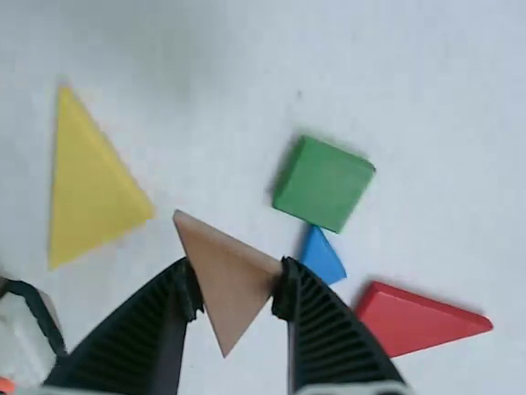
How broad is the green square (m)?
0.04 meters
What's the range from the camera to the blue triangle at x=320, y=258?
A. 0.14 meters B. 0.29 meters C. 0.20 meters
C
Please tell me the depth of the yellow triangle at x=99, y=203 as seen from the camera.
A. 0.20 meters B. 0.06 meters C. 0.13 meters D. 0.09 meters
A
